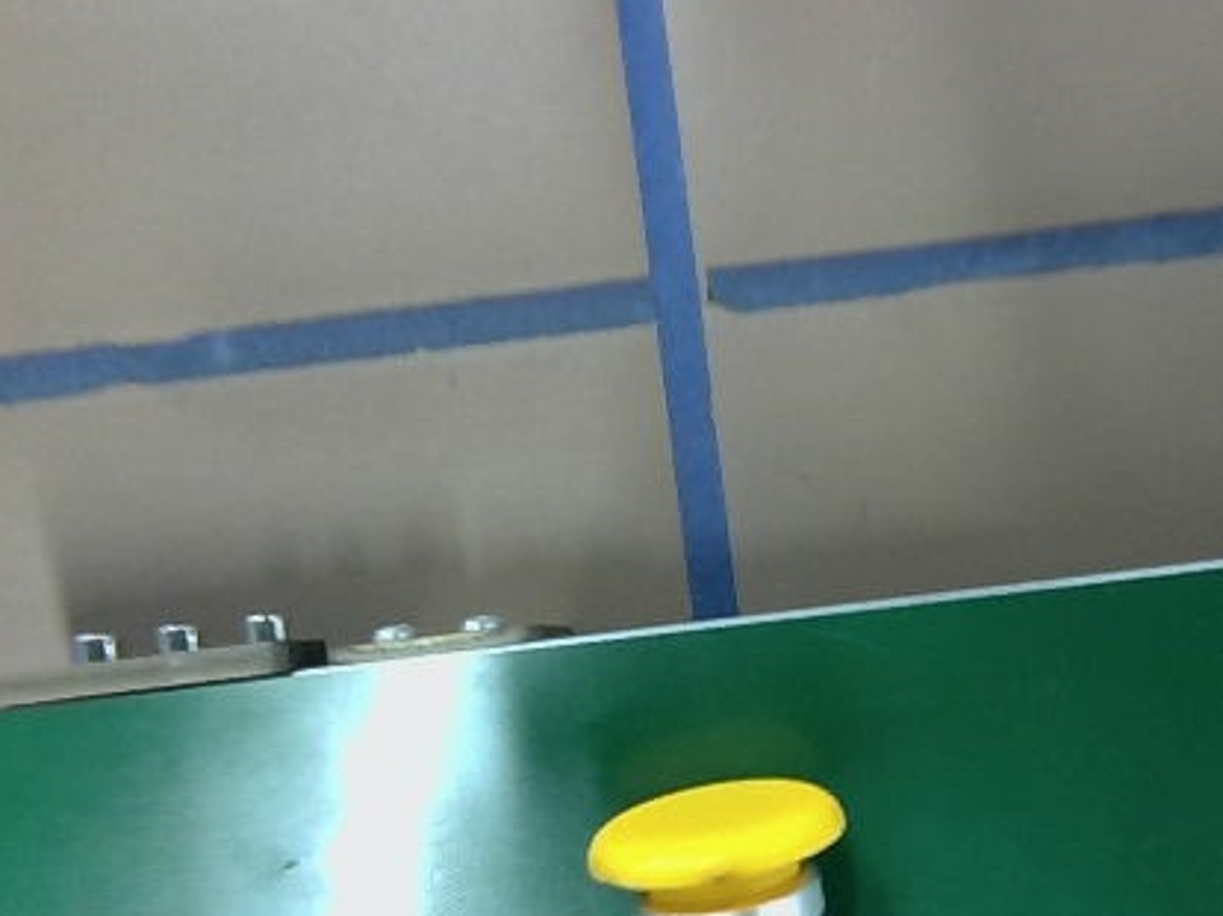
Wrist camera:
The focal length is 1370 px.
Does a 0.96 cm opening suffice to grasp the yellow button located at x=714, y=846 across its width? No.
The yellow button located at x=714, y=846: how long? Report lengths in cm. 4.1 cm.
